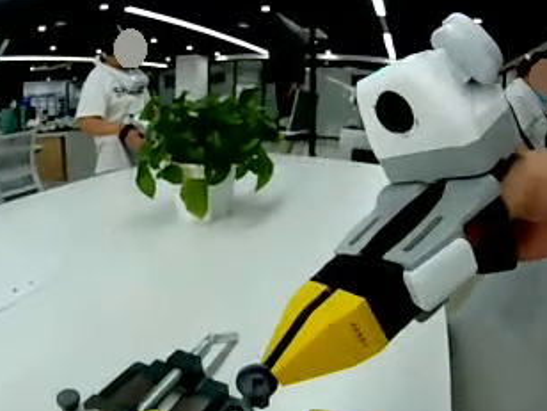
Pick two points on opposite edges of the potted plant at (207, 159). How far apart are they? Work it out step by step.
Real size ~ 25.9 cm
Endpoints: (207, 98), (207, 217)
Size in pixels = 217 - 98 = 119 px
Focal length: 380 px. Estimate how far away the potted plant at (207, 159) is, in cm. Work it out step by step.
Depth = focal length * real size / size in pixels = 380 * 25.9 / 119 = 82.7 cm
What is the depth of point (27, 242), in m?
0.726
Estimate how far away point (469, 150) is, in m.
0.139
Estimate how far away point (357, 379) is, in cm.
36.0
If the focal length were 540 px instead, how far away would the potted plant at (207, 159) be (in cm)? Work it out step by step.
Depth = focal length * real size / size in pixels = 540 * 25.9 / 119 = 117.5 cm
